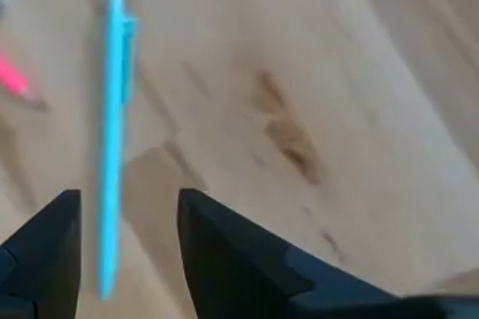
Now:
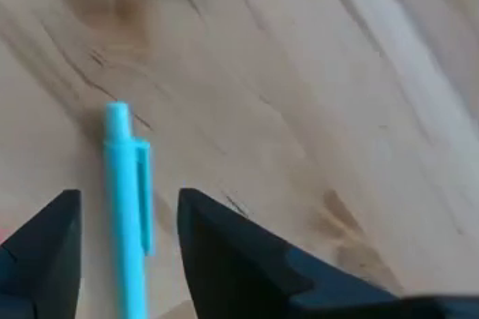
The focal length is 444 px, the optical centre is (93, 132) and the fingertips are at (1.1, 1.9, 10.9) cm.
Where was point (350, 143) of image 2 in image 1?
[281, 35]
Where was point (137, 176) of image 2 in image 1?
[122, 43]
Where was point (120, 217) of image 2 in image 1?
[108, 75]
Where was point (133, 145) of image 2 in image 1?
[122, 20]
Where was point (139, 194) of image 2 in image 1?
[123, 58]
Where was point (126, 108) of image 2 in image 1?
out of view
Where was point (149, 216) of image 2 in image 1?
[129, 76]
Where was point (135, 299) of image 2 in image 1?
[112, 144]
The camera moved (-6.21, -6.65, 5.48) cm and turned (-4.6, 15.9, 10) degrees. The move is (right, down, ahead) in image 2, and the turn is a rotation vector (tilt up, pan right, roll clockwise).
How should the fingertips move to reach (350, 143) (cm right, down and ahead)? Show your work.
Same point in image 1: (281, 35)
Lens distortion: small
Corrected for the turn = (281, 35) rotated by (4.6, -15.9, -10) degrees = (130, -15)
Parallax in x = 130 - 350 = -220 px
Pixels from centre = 130 - 93 = 37 px
Depth = (focal length * move right - pixels from centre * move ahead) / parallax = (444 * (-6.21) - 37 * 5.48) / (-220) = (-2757.24 - 202.76) / (-220) = -2960 / (-220) = 13.5 cm
Right of the camera = (x - centre x) * depth / focal length = (350 - 93) * 13.5 / 444 = 7.8 cm
Down from the camera = (y - centre y) * depth / focal length = (143 - 132) * 13.5 / 444 = 0.3 cm
Offset = (right, down, depth) - fingertips = (7.8, 0.3, 13.5) - (1.1, 1.9, 10.9) = (6.7, -1.6, 2.6) cm
If I closed now, would that point be between the fingertips? no
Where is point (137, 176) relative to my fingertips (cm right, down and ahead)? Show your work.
Same point in image 1: (122, 43)
Lens distortion: small
Corrected for the turn = (122, 43) rotated by (4.6, -15.9, -10) degrees = (-23, 10)
Parallax in y = 10 - 176 = -166 px
Pixels from centre = 10 - 132 = -122 px
Depth = (focal length * move down - pixels from centre * move ahead) / parallax = (444 * (-6.65) - (-122) * 5.48) / (-166) = (-2952.6 - (-668.56)) / (-166) = -2284.04 / (-166) = 13.8 cm
Right of the camera = (x - centre x) * depth / focal length = (137 - 93) * 13.8 / 444 = 1.4 cm
Down from the camera = (y - centre y) * depth / focal length = (176 - 132) * 13.8 / 444 = 1.4 cm
Offset = (right, down, depth) - fingertips = (1.4, 1.4, 13.8) - (1.1, 1.9, 10.9) = (0.3, -0.5, 2.9) cm
If I closed now, would that point be between the fingertips? no
